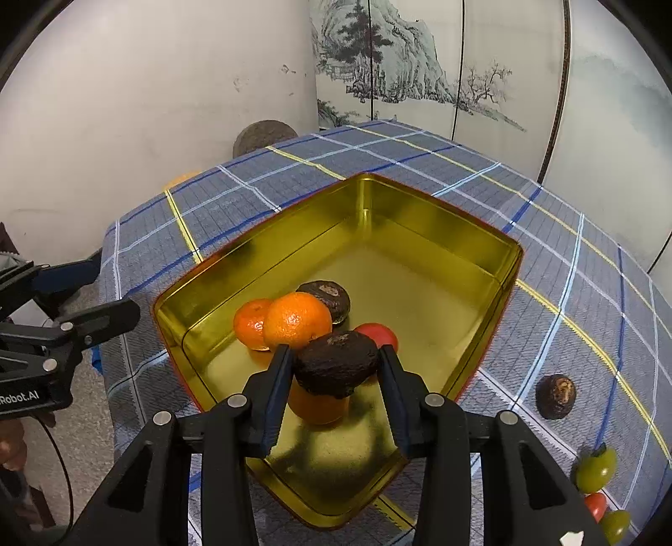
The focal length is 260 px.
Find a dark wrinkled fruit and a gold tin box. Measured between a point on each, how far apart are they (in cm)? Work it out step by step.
Dark wrinkled fruit: at (330, 296), depth ≈ 17.5 cm
Gold tin box: at (441, 235), depth ≈ 23.1 cm
Offset in the image plane ≈ 12.0 cm
Depth offset = 23.1 - 17.5 = 5.6 cm
Total distance = √(offset in the image plane² + depth offset²) = √(12.0² + 5.6²) = 13.2 cm
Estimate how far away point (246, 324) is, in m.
0.159
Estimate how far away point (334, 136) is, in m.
0.488
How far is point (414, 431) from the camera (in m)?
0.065
